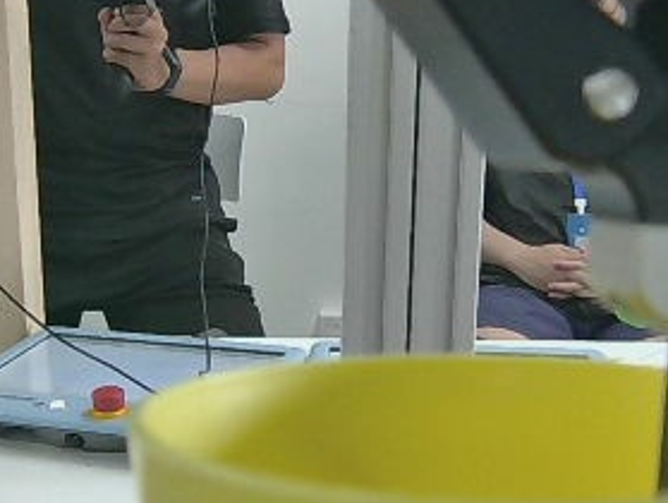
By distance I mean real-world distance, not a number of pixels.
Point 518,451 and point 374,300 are 31.8 cm apart.
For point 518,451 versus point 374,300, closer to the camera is point 518,451.
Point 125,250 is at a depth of 150.4 cm.
